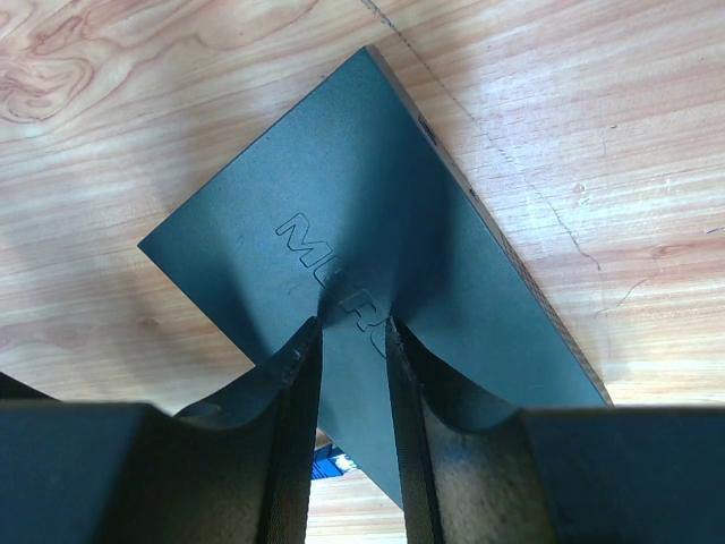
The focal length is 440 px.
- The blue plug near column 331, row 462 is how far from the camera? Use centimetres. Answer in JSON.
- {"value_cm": 20.0}
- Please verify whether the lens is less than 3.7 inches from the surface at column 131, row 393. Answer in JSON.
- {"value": false}
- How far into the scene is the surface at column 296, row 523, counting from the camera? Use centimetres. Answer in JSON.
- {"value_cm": 9.1}
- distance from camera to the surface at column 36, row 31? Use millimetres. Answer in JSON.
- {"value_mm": 145}
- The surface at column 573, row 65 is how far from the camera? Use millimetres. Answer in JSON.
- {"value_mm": 128}
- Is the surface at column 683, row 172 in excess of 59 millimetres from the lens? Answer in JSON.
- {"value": true}
